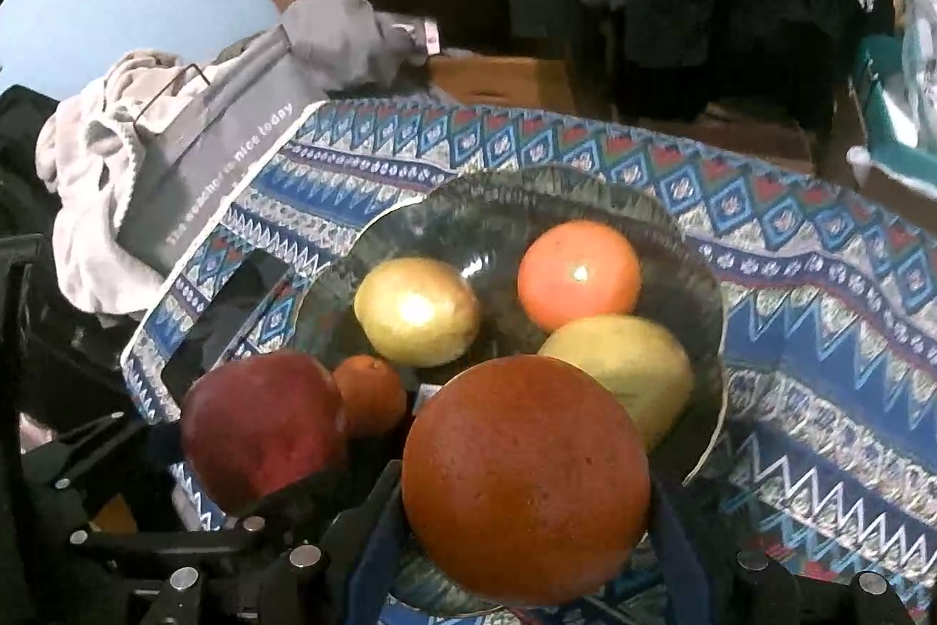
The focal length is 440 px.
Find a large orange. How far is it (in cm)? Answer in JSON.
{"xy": [526, 484], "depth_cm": 8.8}
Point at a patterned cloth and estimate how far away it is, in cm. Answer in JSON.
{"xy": [874, 465], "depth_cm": 16.1}
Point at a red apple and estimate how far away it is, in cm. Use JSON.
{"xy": [264, 419], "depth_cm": 12.8}
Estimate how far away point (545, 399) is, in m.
0.098
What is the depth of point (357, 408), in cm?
21.9
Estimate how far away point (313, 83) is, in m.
0.448
